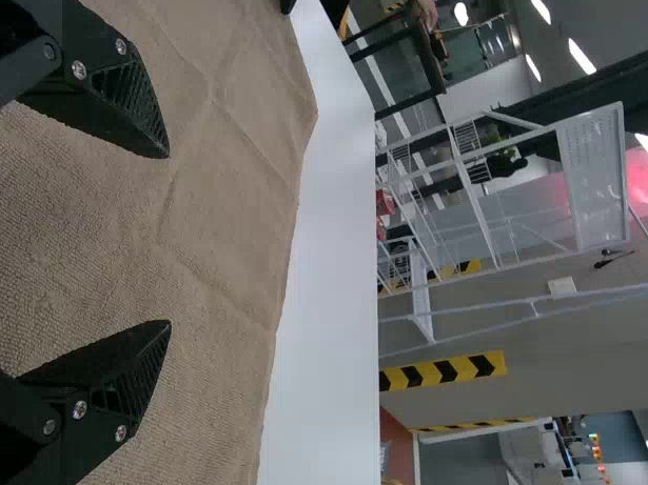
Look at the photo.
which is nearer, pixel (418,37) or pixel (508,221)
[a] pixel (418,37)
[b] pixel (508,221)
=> a
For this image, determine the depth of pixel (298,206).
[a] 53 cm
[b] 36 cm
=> a
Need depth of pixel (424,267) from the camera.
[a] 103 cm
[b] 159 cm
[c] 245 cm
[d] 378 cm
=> c
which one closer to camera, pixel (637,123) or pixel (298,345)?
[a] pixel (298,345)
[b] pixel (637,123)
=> a
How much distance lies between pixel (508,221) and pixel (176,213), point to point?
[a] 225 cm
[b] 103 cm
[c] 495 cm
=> a
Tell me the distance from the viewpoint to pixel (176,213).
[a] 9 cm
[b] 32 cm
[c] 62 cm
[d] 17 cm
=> b
